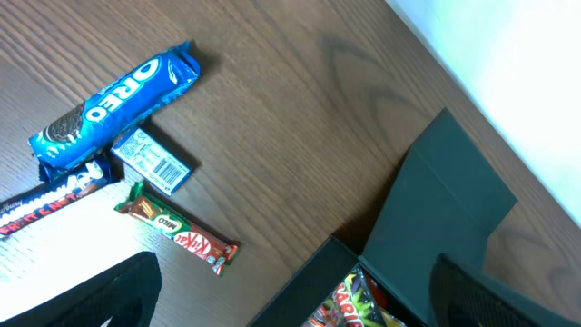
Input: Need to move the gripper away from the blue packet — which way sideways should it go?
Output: right
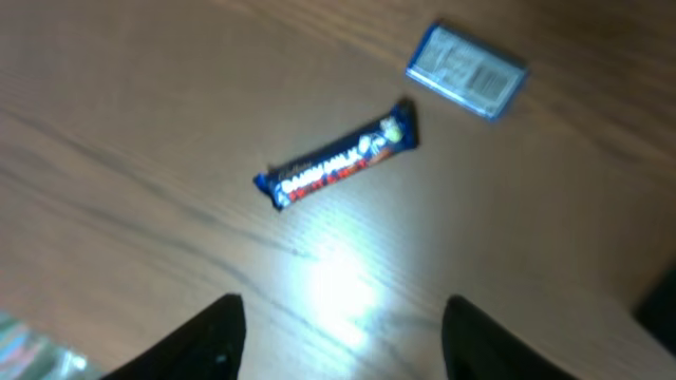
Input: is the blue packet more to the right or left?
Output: right
